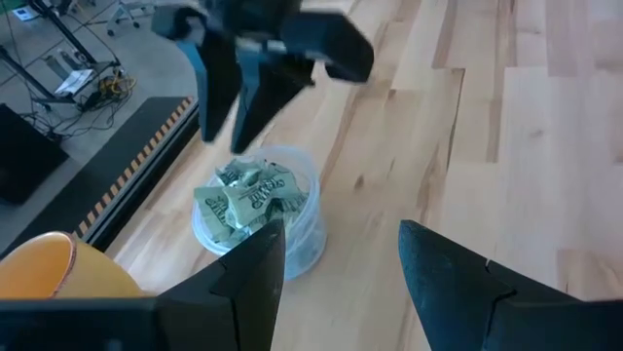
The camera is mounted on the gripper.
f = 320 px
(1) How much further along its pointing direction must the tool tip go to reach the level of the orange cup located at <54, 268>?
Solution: 129 mm
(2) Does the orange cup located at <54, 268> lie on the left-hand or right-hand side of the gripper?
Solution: left
